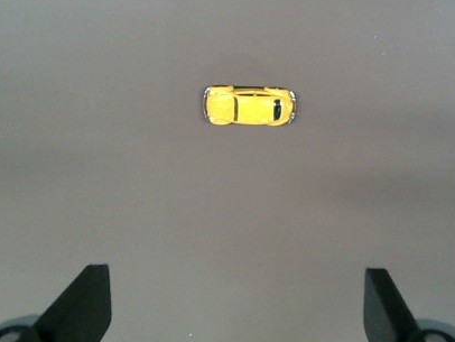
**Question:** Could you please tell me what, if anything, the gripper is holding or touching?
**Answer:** Nothing

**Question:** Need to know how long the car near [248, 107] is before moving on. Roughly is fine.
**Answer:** 110 millimetres

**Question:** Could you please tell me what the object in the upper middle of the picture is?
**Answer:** A yellow toy car

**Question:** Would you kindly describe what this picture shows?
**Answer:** A small yellow toy car sits on a plain grey surface, seen from above, with two dark gripper fingers at the bottom corners.

